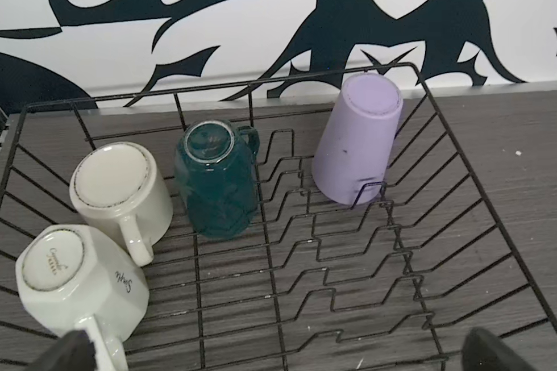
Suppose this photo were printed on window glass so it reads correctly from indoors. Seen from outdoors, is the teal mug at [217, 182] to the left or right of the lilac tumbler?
right

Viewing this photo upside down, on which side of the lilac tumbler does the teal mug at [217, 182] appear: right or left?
right

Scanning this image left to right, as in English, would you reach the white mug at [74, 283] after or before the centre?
before

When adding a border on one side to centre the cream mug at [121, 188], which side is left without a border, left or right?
right

